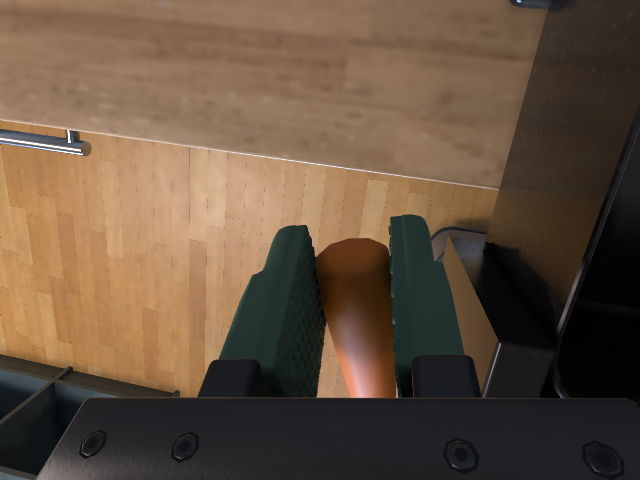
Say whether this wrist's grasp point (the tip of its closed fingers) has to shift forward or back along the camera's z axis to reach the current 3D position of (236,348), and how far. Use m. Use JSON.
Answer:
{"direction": "back", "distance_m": 0.044}

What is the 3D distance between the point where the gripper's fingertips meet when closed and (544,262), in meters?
0.102

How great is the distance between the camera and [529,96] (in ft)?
0.764

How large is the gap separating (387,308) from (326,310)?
1.9 cm

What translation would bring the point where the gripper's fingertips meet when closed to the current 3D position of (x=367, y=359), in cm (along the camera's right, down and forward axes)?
(0.3, 3.0, -0.4)

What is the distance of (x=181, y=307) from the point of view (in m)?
1.484

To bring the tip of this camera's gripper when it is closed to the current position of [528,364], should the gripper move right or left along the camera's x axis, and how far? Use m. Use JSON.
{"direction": "right", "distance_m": 0.070}

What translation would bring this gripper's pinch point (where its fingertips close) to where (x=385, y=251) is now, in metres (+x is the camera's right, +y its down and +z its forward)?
(0.008, -0.005, -0.010)

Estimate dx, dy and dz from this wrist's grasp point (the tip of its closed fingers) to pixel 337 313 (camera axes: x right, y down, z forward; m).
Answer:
(-0.007, 0.014, -0.010)

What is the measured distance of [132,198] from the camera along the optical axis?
4.510 ft

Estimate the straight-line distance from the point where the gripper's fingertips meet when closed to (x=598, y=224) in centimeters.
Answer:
9.1

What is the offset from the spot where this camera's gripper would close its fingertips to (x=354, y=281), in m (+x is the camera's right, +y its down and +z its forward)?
(-0.002, 0.004, -0.016)

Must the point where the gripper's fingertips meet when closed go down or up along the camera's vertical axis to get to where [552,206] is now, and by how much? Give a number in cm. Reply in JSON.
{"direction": "up", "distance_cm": 2.4}

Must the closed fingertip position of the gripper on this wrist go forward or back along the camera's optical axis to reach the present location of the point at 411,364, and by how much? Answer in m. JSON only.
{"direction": "back", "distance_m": 0.055}

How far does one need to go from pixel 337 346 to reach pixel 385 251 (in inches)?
1.42

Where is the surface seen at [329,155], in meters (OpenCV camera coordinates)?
(0.008, -0.067, 0.308)

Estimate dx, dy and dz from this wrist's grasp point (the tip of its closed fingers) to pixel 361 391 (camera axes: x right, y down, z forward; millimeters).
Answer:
(2, 44, 3)

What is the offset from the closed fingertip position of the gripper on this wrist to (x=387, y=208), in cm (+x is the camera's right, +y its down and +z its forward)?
(20.2, -10.8, 110.1)

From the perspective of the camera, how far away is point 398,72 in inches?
11.06

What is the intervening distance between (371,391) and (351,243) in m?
0.052
